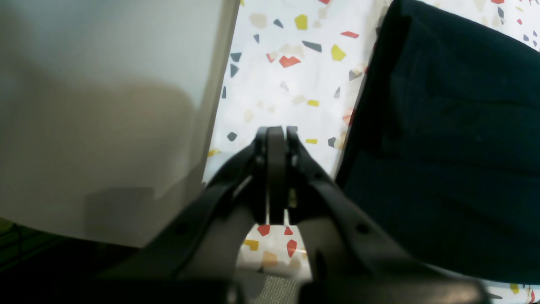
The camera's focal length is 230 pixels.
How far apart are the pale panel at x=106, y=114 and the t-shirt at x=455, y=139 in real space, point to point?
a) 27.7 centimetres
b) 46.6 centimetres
a

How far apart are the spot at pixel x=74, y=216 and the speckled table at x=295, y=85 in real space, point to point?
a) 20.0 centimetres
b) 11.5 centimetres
a

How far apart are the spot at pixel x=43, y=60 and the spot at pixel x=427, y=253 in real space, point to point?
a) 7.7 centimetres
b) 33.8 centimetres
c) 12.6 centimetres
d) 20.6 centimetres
b

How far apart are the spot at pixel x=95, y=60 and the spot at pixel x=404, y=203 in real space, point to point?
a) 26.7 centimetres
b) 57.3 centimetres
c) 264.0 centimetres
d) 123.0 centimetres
a

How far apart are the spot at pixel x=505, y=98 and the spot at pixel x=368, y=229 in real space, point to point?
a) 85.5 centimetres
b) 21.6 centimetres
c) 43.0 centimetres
b

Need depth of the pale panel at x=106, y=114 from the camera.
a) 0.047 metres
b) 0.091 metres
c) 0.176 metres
c

